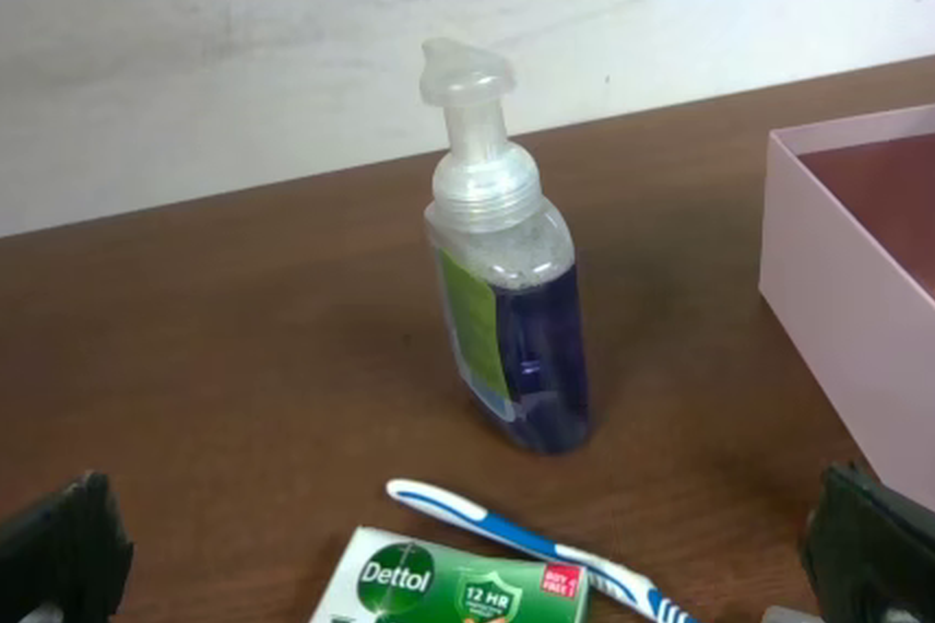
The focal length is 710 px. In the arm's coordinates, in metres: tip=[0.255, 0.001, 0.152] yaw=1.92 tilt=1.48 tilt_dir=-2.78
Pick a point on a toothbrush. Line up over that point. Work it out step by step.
Toothbrush: at (523, 536)
Going straight down, the gripper lands: below the image
Error right in the image ≈ -0.006 m
Error up in the image ≈ 0.113 m
Image right, in the arm's axes = (cos(yaw), sin(yaw)) = (cos(1.92), sin(1.92)) = (-0.342, 0.940)
Image up, in the arm's axes = (-sin(yaw), cos(yaw)) = (-0.940, -0.342)
Move = error right * image right + error up * image up = -0.006 * (-0.342, 0.940) + 0.113 * (-0.940, -0.342) = (-0.104, -0.044) m
Target = tip + move = (0.255, 0.001) + (-0.104, -0.044) = (0.151, -0.043) m
Length of the move = sqrt((-0.104)^2 + (-0.044)^2) = 0.113 m
Lined up before the move (within 0.02 m)? 0.113 >= 0.02, so no
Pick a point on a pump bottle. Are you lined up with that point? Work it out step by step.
Pump bottle: at (507, 276)
Going straight down, the gripper lands: below the image
Error right in the image ≈ 0.002 m
Error up in the image ≈ 0.159 m
Image right, in the arm's axes = (cos(yaw), sin(yaw)) = (cos(1.92), sin(1.92)) = (-0.342, 0.940)
Image up, in the arm's axes = (-sin(yaw), cos(yaw)) = (-0.940, -0.342)
Move = error right * image right + error up * image up = 0.002 * (-0.342, 0.940) + 0.159 * (-0.940, -0.342) = (-0.150, -0.052) m
Target = tip + move = (0.255, 0.001) + (-0.150, -0.052) = (0.105, -0.051) m
Length of the move = sqrt((-0.150)^2 + (-0.052)^2) = 0.159 m
Lined up (within 0.02 m)? 0.159 >= 0.02, so no
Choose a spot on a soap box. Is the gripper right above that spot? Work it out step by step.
Soap box: at (470, 604)
Going straight down, the gripper lands: below the image
Error right in the image ≈ -0.022 m
Error up in the image ≈ 0.073 m
Image right, in the arm's axes = (cos(yaw), sin(yaw)) = (cos(1.92), sin(1.92)) = (-0.342, 0.940)
Image up, in the arm's axes = (-sin(yaw), cos(yaw)) = (-0.940, -0.342)
Move = error right * image right + error up * image up = -0.022 * (-0.342, 0.940) + 0.073 * (-0.940, -0.342) = (-0.061, -0.046) m
Target = tip + move = (0.255, 0.001) + (-0.061, -0.046) = (0.194, -0.045) m
Length of the move = sqrt((-0.061)^2 + (-0.046)^2) = 0.076 m
Lined up (within 0.02 m)? 0.076 >= 0.02, so no
